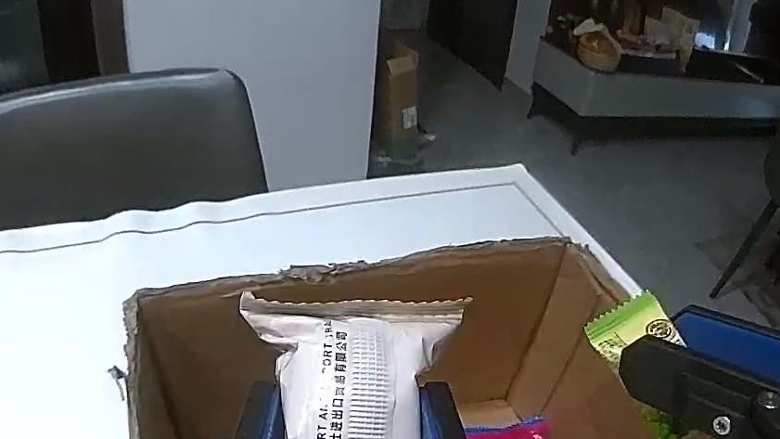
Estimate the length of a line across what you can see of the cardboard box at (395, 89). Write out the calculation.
Actual size ~ 30.5 cm
Opposite edges: (394, 152), (396, 40)
Size in the image = sqrt((396 - 394)**2 + (152 - 40)**2) = 112 px
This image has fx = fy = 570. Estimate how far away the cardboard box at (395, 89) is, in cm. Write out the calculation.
Distance = focal length * actual size / size in the image = 570 * 30.5 / 112 = 155.2 cm
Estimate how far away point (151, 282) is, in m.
0.469
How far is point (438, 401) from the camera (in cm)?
11.0
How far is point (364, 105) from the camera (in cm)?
141.4
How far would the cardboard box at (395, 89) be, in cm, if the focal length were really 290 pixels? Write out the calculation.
Distance = focal length * actual size / size in the image = 290 * 30.5 / 112 = 79.0 cm
